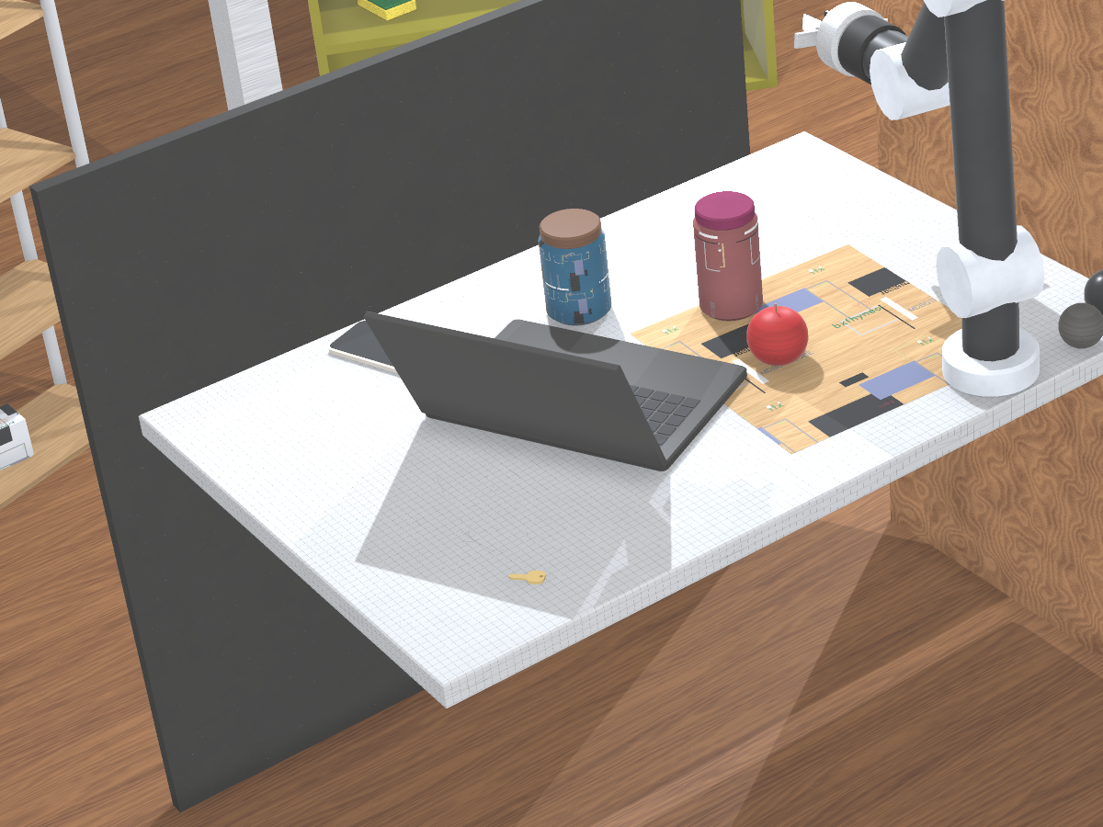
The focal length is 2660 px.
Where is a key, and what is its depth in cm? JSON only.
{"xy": [530, 577], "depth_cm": 267.6}
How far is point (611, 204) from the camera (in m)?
3.473
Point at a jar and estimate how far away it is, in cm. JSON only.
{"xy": [727, 255], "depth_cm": 300.1}
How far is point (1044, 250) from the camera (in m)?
3.320
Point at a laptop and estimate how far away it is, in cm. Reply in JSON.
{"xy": [561, 387], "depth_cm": 274.3}
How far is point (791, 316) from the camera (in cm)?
293.7
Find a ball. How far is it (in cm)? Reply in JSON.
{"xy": [1081, 325], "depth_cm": 290.2}
